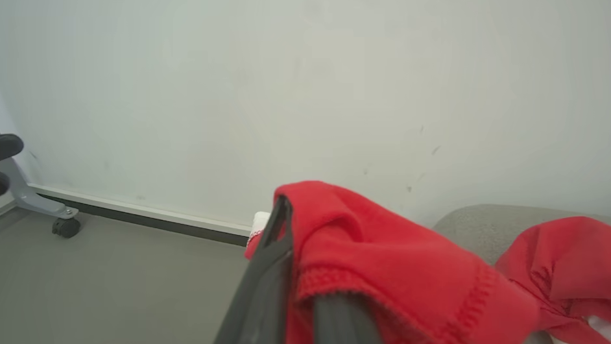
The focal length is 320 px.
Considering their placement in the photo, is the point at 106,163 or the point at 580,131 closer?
the point at 580,131

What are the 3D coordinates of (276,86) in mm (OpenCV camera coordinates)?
(-55, -161, 604)

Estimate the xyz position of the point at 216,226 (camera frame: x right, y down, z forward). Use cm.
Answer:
(-23.4, 14.4, 81.8)

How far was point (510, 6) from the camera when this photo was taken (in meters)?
0.447

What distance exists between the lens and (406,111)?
22.02 inches

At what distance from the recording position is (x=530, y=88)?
48.5cm

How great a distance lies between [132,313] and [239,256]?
26.7 centimetres

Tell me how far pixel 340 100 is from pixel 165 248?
24.16 inches

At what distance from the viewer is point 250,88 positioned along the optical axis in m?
0.622

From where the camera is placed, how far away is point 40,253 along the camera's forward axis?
2.648 ft

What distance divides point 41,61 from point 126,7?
11.86 inches

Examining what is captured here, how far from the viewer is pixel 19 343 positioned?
59.9 centimetres

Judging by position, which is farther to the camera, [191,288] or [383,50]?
[191,288]

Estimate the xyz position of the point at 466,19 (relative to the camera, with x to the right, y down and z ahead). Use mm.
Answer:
(240, -228, 471)

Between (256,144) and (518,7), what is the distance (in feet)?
1.650

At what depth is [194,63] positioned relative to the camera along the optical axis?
0.630 metres

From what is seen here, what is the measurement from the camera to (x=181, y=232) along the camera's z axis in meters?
0.884

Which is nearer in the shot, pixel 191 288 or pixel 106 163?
pixel 191 288

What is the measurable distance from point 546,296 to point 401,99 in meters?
0.381

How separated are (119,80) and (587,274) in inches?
32.63

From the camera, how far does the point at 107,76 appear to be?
0.700 meters
